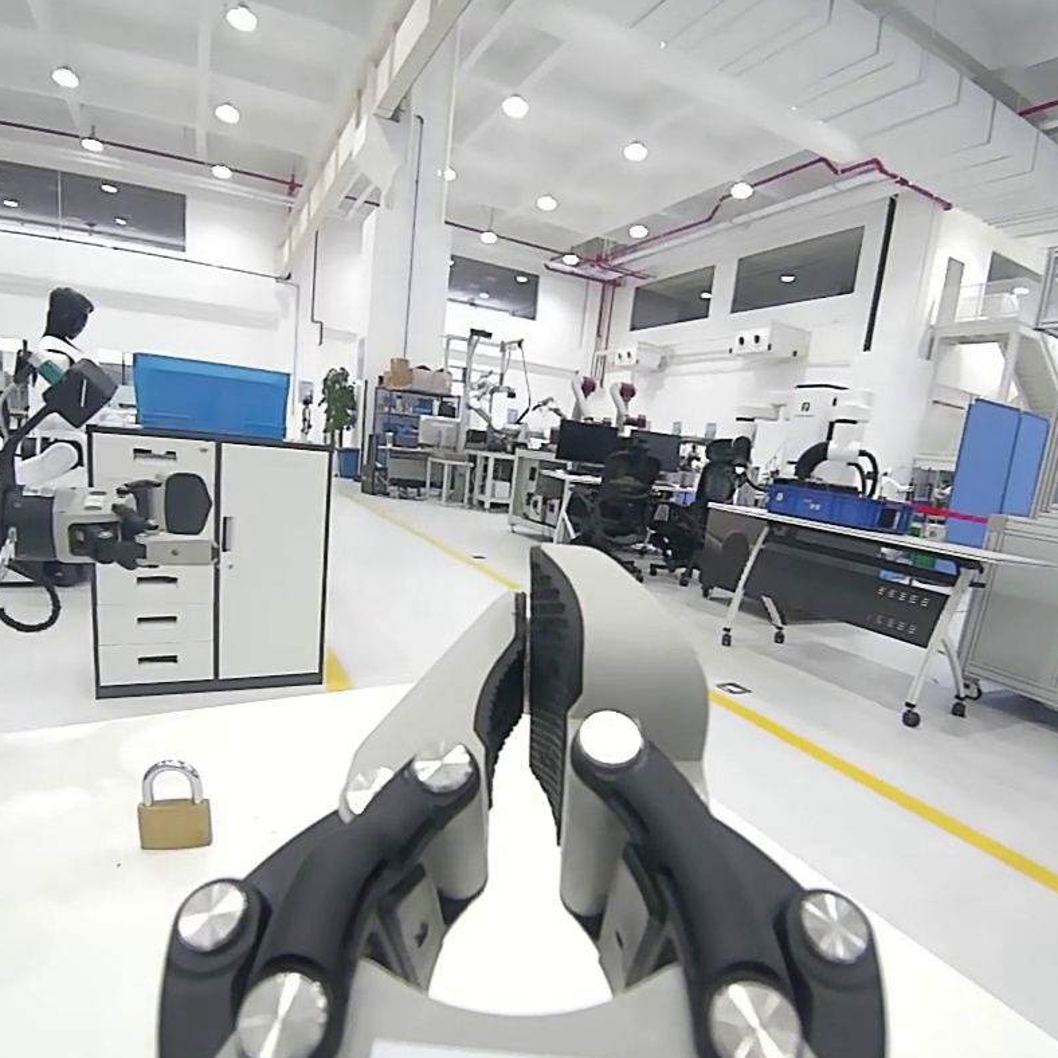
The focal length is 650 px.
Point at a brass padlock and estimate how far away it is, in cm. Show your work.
Position in the image: (168, 821)
Edge pixels: (140, 804), (208, 804)
Apparent size = 208 − 140 = 68 px
Real size ≈ 4.6 cm
Distance from the camera = focal length × real size / apparent size = 650 × 4.6 / 68 = 44.0 cm
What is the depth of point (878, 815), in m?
2.002
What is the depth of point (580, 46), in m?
4.194
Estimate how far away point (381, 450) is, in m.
6.669
